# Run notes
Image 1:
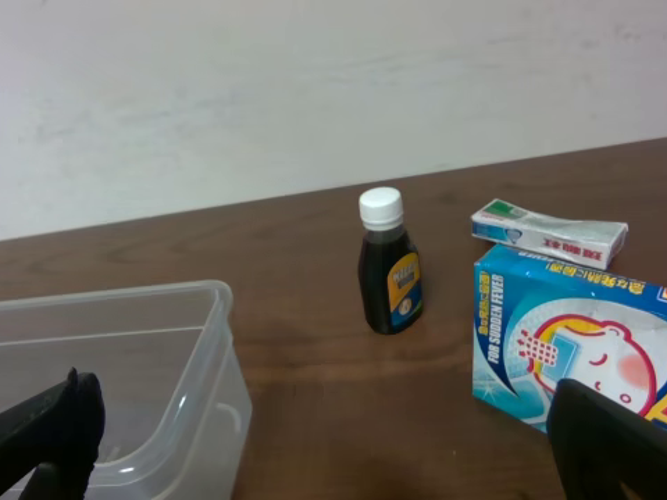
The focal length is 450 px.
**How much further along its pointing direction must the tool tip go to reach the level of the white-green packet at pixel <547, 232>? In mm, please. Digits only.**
288

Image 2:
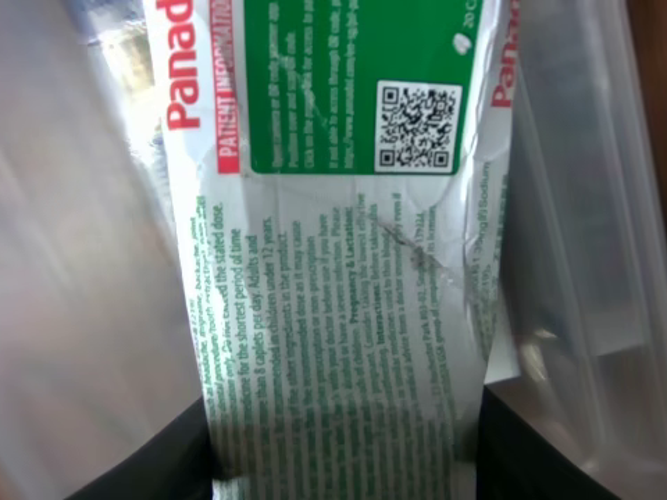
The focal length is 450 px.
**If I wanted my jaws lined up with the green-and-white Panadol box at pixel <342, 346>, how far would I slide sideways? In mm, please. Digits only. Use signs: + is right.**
-1

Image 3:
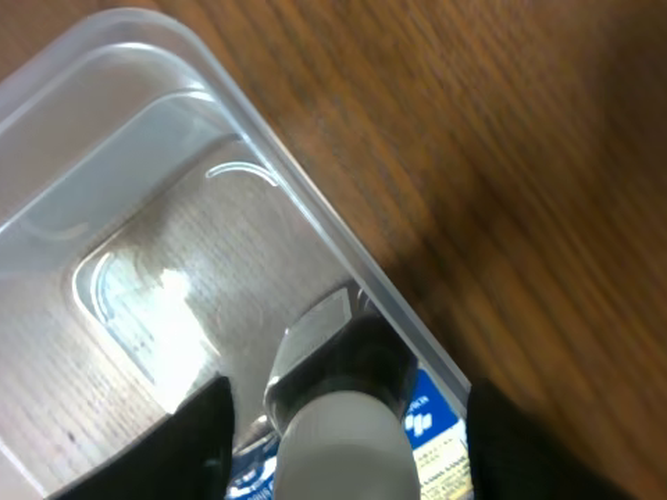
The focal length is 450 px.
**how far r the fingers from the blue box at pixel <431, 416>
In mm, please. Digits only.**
91

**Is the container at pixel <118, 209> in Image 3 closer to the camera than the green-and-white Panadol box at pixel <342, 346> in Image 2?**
no

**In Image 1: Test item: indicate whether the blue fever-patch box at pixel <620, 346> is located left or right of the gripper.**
right

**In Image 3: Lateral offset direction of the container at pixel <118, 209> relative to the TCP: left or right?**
left

